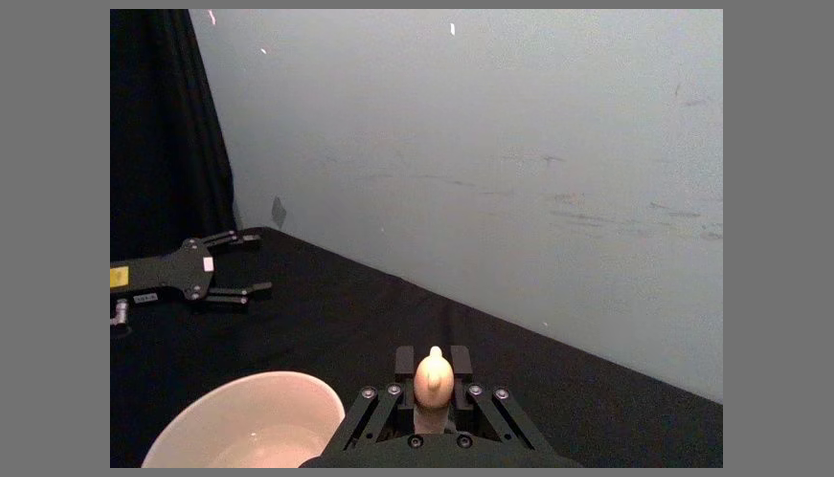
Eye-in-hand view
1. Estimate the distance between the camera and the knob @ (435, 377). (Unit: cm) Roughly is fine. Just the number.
14
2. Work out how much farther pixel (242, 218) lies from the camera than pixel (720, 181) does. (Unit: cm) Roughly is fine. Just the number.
67
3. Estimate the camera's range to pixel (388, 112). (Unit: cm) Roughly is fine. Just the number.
54
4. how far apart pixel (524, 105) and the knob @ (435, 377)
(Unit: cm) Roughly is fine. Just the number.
35
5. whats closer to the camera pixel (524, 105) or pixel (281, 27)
pixel (524, 105)
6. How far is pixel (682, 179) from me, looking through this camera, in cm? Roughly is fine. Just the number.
34
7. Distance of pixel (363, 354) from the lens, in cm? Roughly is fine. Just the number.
45
